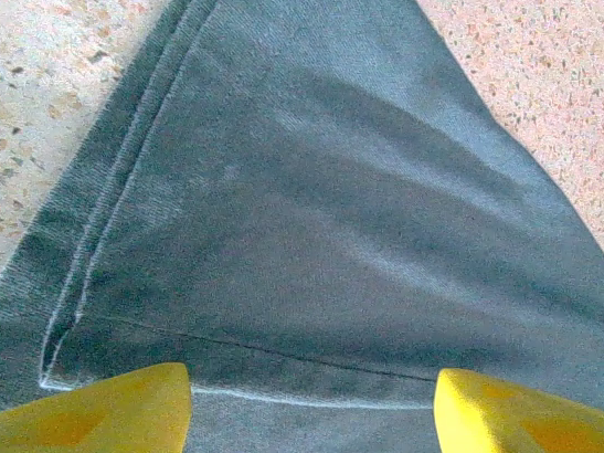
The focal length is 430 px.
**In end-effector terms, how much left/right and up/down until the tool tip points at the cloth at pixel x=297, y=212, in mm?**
left: 5 / up: 12

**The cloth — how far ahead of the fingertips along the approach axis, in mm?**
65

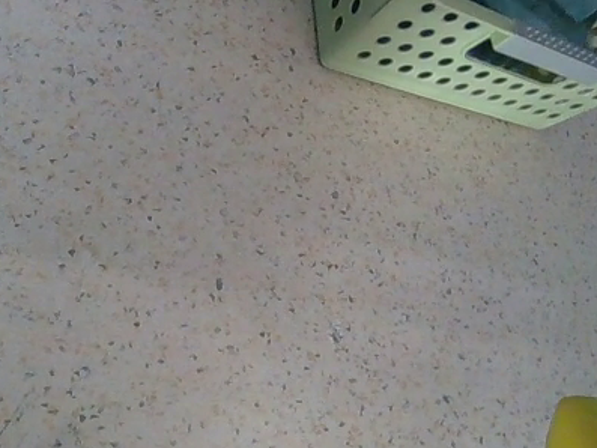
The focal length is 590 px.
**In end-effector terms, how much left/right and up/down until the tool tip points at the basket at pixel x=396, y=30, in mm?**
right: 67 / up: 21

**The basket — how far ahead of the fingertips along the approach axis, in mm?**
230

